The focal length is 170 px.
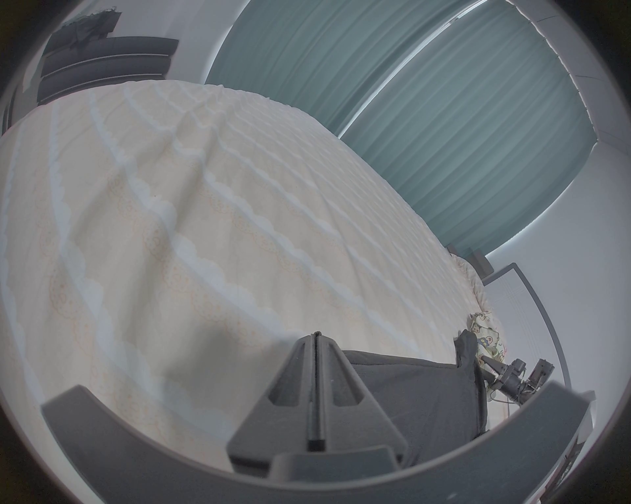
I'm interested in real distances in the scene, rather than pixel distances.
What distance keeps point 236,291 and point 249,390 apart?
0.228 feet

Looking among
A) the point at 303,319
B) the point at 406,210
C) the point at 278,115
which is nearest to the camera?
the point at 303,319

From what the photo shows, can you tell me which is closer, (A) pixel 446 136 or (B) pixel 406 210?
(B) pixel 406 210

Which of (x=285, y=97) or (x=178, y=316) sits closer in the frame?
(x=178, y=316)

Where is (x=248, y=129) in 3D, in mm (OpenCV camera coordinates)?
(-136, -251, 290)

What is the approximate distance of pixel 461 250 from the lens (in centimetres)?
147.8

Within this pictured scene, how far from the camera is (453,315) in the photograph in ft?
1.350

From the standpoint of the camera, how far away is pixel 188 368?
7.2 centimetres

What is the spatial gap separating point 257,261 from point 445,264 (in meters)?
0.925

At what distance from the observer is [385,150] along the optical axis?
121.6 cm

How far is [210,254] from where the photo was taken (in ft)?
0.396

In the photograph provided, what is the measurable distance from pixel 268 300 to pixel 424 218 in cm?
172.3

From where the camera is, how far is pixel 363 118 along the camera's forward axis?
3.671ft

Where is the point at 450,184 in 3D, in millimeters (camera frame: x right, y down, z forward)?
(1170, -584, 1175)

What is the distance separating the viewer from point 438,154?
1.076 meters

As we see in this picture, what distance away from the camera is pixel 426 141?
1059 mm

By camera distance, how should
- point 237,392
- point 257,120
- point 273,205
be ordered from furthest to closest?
1. point 257,120
2. point 273,205
3. point 237,392

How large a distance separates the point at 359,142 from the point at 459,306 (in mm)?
1354

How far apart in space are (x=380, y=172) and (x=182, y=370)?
1607 mm

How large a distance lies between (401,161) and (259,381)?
1.598 meters

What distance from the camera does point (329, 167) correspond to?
43.0cm

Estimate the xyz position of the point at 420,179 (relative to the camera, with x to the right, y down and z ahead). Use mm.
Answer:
(904, -619, 1250)

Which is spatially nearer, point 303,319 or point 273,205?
point 303,319
